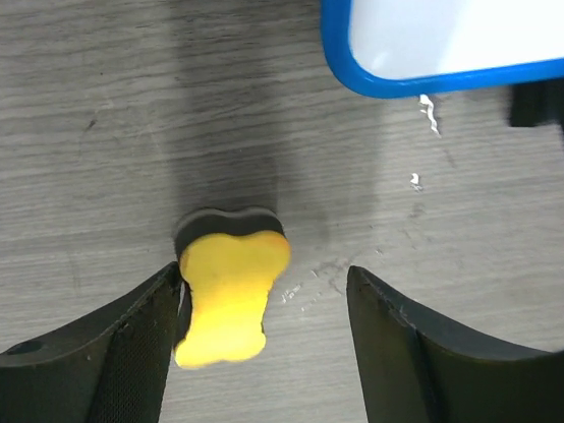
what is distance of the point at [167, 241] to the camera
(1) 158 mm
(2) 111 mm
1

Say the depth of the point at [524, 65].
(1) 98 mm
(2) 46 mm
1

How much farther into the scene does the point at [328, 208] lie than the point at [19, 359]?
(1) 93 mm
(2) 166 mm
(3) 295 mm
1

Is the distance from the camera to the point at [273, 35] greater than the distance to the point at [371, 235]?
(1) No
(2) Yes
1

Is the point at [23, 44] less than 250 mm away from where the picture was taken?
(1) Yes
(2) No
1

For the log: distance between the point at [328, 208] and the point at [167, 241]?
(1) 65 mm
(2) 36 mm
1

